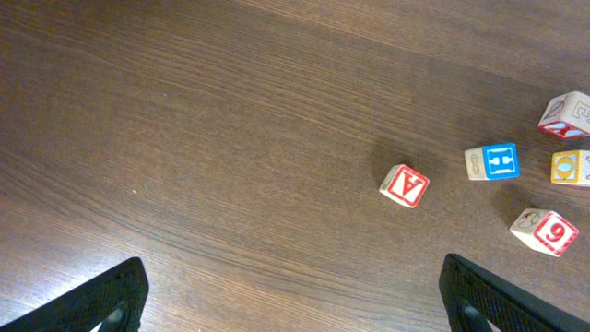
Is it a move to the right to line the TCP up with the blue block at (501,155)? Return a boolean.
true
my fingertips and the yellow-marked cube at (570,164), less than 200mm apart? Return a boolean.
false
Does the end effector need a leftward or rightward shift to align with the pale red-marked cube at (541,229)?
right
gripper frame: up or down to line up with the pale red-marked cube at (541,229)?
down
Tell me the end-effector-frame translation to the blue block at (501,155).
right by 185mm, down by 36mm and forward by 174mm
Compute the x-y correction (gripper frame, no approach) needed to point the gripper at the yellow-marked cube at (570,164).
right by 253mm and down by 46mm
